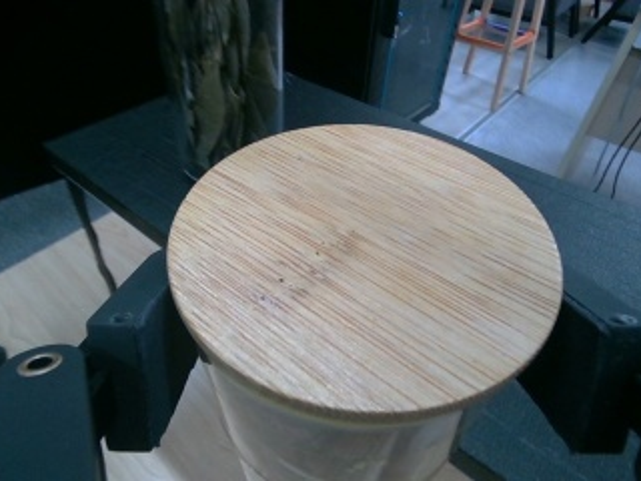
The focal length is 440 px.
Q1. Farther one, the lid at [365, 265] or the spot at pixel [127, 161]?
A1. spot at pixel [127, 161]

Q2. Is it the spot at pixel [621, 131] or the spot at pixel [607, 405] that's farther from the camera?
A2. spot at pixel [621, 131]

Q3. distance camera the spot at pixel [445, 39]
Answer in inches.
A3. 73.7

